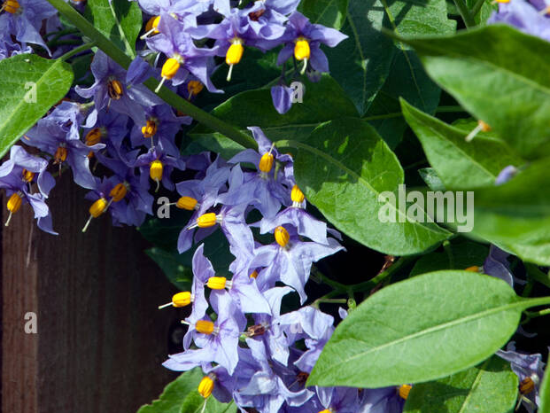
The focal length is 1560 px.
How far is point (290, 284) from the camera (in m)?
0.620
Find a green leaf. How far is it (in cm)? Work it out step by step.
Position in the image: (420, 330)
Edge pixels: (312, 372), (518, 298)
Size in the image = sqrt((518 - 312)**2 + (372 - 298)**2) = 219 px
Real size ~ 8.0 cm
Depth = focal length * real size / size in the image = 1560 * 8.0 / 219 = 57.0 cm
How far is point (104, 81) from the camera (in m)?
0.648
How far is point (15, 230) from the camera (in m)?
0.739
